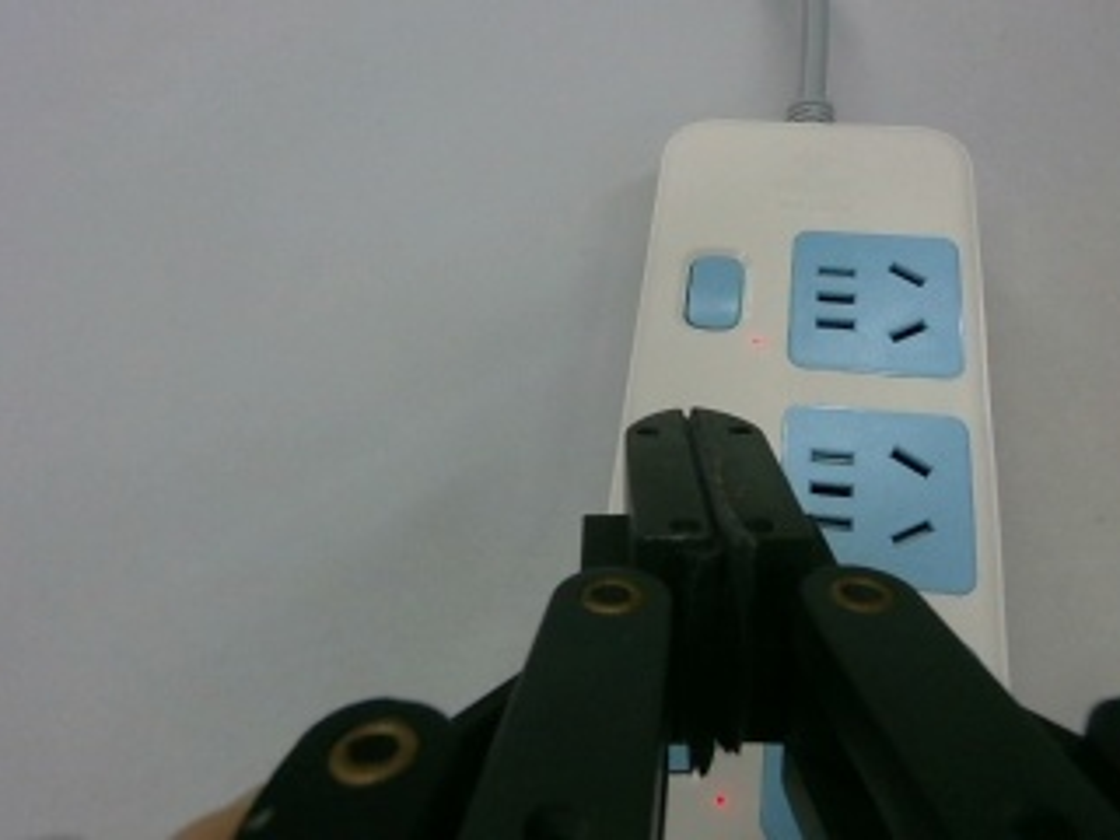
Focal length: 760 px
Ignore everything else; how wide is the blue switch?
0.012 meters.
Estimate the camera's range to the blue switch.
A: 0.082 meters B: 0.163 meters
B
